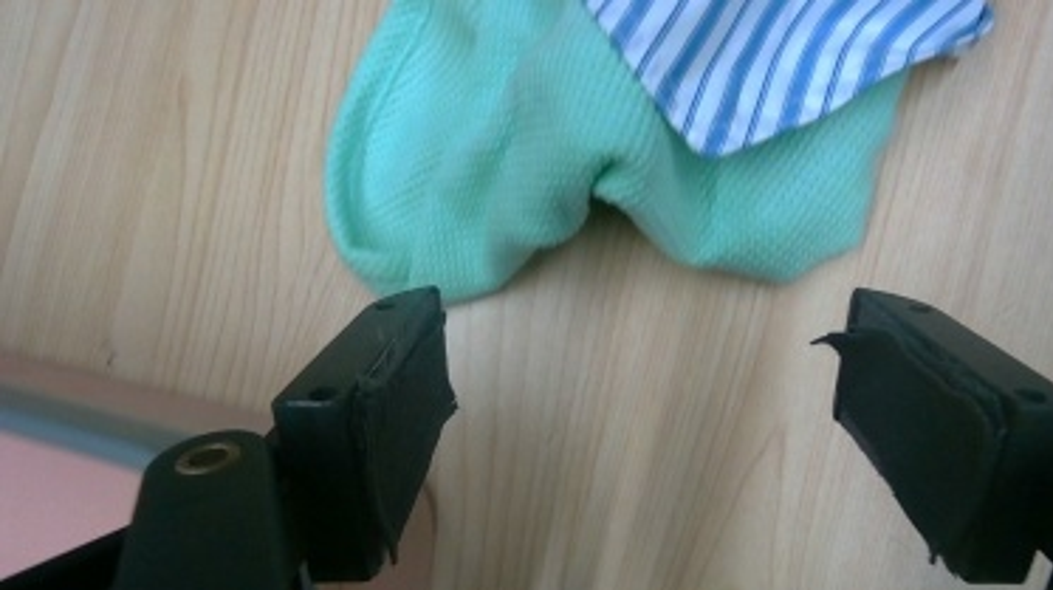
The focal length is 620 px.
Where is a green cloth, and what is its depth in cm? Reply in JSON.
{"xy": [501, 122], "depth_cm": 17.4}
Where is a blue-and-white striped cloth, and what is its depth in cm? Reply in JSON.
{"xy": [749, 66], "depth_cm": 16.8}
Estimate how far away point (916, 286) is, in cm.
17.3
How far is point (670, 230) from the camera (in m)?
0.166
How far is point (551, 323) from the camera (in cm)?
19.1
